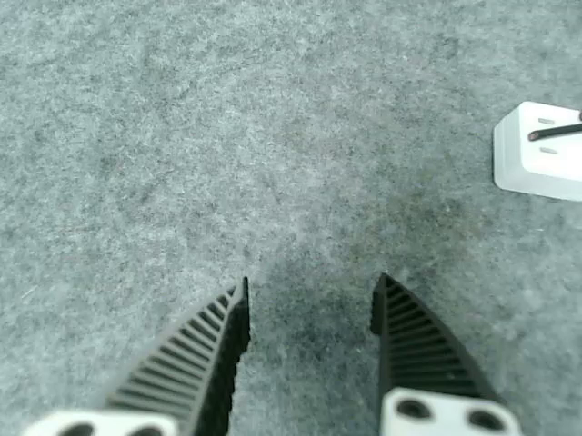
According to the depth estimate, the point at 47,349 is 6 in from the camera.
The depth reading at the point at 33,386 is 6 in.
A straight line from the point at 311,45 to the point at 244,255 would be 4 in long.
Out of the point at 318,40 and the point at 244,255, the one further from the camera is the point at 318,40.
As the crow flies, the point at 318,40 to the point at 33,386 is 7 in.
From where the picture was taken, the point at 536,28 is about 7 in away.
